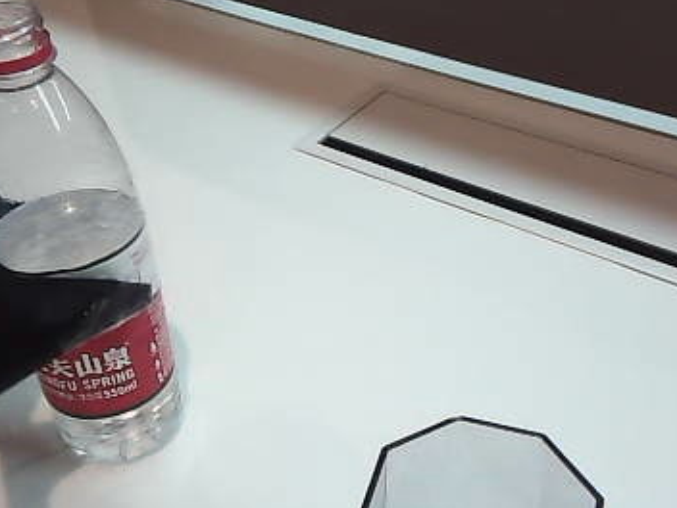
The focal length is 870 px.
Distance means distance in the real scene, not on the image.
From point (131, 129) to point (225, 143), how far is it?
83mm

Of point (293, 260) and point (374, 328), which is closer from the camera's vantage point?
point (374, 328)

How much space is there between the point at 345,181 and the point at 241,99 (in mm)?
153

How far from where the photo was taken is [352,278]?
0.55 metres

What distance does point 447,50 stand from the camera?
2.400 ft

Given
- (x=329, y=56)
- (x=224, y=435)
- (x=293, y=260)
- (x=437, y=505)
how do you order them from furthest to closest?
(x=329, y=56)
(x=293, y=260)
(x=224, y=435)
(x=437, y=505)

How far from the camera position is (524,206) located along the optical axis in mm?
608

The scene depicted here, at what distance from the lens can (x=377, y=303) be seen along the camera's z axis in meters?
0.53

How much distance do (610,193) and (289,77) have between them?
29.4cm

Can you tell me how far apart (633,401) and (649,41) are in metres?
0.28

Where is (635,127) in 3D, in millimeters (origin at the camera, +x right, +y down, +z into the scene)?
(223, -94, 679)

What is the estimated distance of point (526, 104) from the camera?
0.71 metres

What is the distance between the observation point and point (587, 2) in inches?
25.07

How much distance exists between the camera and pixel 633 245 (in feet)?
1.88

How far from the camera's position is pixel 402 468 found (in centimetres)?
32.3

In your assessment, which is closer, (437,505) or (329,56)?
(437,505)

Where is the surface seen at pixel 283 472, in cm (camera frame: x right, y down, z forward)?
(-2.8, 11.0, 43.5)

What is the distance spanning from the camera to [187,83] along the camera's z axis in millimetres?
760

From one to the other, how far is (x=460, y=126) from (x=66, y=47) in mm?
387

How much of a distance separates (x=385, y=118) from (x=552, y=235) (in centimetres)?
18.8

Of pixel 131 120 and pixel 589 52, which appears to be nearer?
pixel 589 52

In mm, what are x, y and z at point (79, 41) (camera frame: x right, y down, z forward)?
(-246, -202, 834)

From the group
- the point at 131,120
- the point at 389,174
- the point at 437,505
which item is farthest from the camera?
the point at 131,120
